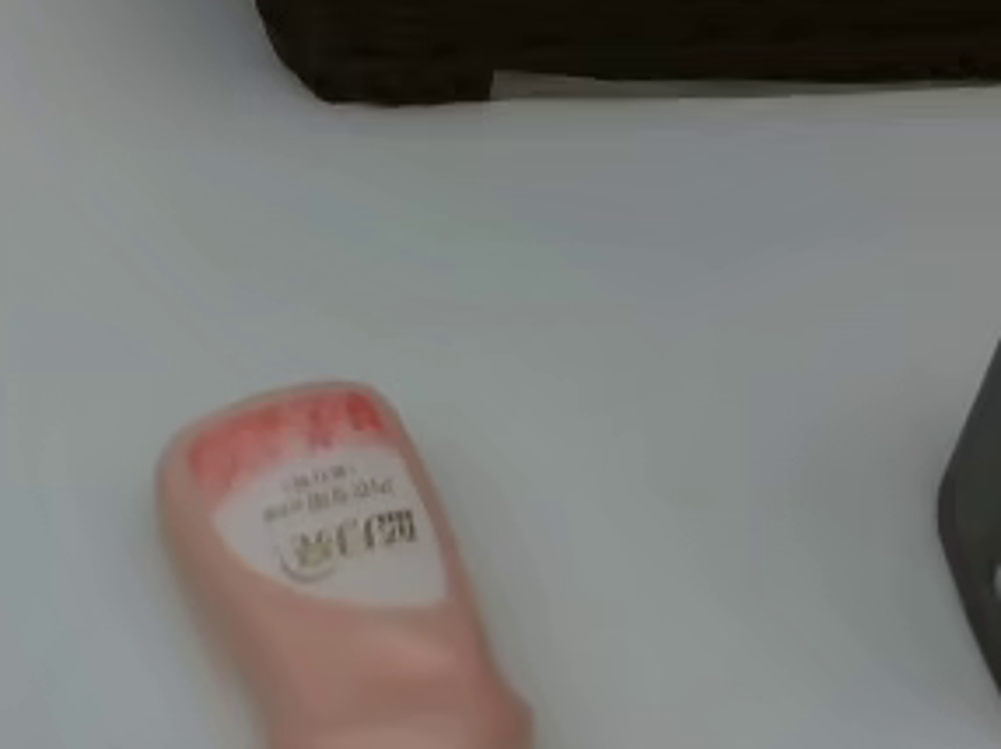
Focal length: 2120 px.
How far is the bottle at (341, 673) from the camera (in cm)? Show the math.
Physical size ≈ 4.6 cm
Endpoints: (259, 709), (478, 615)
Apparent size = sqrt((478 - 259)^2 + (709 - 615)^2) = 238 px
Depth = focal length * physical size / apparent size = 2120 * 4.6 / 238 = 41.0 cm
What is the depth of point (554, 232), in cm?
50.5
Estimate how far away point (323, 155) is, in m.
0.518
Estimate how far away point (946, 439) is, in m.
0.468
